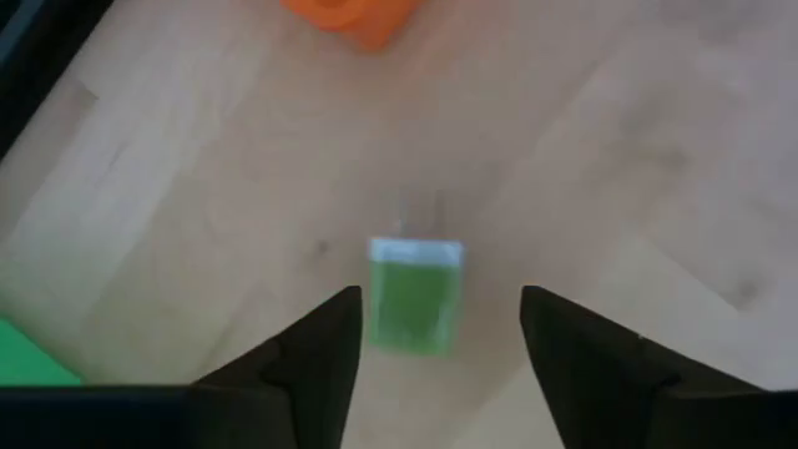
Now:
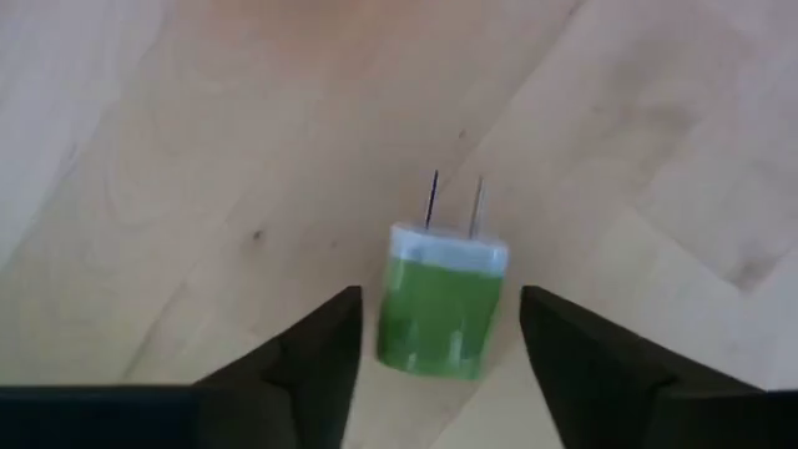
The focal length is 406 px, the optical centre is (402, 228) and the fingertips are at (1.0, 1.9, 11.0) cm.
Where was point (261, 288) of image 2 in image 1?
[320, 289]
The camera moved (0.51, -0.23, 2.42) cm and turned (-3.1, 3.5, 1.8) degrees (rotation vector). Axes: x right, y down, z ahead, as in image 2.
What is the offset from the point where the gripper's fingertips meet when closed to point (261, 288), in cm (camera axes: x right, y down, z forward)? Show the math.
Match in image 1: (320, 289)
Lens distortion: small
Without the rotation = (320, 289) rotated by (3.1, -3.5, -1.8) degrees = (296, 270)
Disparity in x = 296 - 261 = 35 px
Pixels from centre = 296 - 402 = -106 px
Depth = (focal length · move right - pixels from centre · move ahead) / disparity = (406 · 0.51 - (-106) · 2.42) / 35 = (207.06 - (-256.52)) / 35 = 463.58 / 35 = 13.2 cm
Right of the camera = (x - centre x) · depth / focal length = (261 - 402) · 13.2 / 406 = -4.6 cm
Down from the camera = (y - centre y) · depth / focal length = (288 - 228) · 13.2 / 406 = 2.0 cm
Offset = (right, down, depth) - fingertips = (-4.6, 2.0, 13.2) - (1.0, 1.9, 11.0) = (-5.6, 0.1, 2.2) cm
If I closed now, would that point be between the fingertips? no
